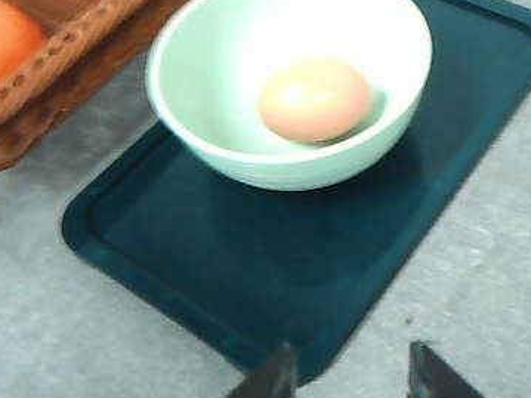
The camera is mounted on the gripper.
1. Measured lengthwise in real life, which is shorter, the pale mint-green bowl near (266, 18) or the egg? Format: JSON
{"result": "egg"}
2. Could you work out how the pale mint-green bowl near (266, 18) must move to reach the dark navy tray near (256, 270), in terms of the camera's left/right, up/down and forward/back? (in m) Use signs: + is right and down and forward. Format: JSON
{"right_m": -0.001, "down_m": 0.130, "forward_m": -0.029}
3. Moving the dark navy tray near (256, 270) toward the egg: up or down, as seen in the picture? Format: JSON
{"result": "up"}
